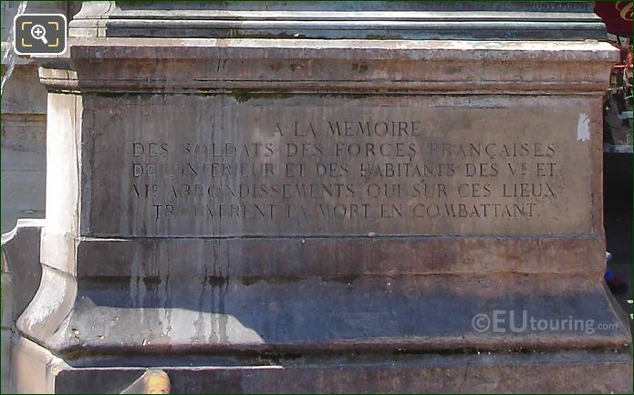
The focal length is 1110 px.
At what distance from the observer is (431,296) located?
587 cm

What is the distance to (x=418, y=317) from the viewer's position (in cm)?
579

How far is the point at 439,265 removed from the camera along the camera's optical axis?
19.3 ft

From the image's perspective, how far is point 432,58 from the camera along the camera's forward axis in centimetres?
570

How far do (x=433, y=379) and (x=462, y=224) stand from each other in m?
0.83

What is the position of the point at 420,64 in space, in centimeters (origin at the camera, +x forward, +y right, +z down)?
(575, 54, -69)

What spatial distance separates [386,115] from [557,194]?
1019mm

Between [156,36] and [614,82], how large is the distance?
9.02 m

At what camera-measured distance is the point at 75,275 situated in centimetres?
577

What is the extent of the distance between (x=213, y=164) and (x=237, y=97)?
1.23ft

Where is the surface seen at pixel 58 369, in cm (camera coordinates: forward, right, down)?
(561, -130, 87)

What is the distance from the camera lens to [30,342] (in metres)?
6.07

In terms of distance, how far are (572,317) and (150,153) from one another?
2370mm

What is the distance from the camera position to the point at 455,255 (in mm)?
5883

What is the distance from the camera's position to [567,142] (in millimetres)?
5949

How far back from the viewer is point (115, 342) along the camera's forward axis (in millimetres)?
5633

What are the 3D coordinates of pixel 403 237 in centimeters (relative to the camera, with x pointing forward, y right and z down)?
(589, 46, 21)

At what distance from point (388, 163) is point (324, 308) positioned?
0.84m
